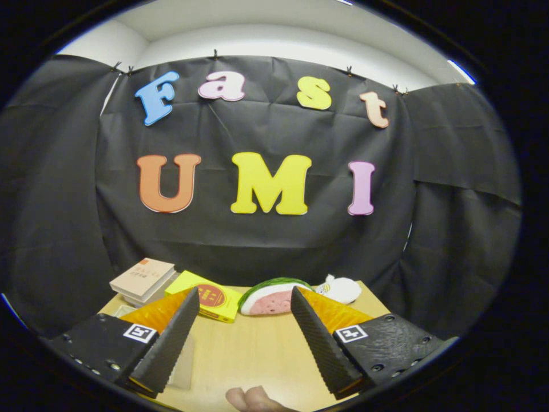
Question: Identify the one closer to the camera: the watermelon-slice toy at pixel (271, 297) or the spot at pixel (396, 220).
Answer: The watermelon-slice toy at pixel (271, 297) is in front.

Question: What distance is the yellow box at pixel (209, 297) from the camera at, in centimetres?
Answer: Maybe 53.6 cm.

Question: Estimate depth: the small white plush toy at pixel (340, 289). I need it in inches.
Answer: That's 23.5 in.

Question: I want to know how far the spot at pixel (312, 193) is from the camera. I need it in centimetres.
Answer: Roughly 82.9 cm from the viewpoint.

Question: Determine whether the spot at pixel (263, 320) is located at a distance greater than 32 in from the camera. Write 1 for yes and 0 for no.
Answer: 0

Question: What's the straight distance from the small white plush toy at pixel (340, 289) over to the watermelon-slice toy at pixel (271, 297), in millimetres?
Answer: 262 mm

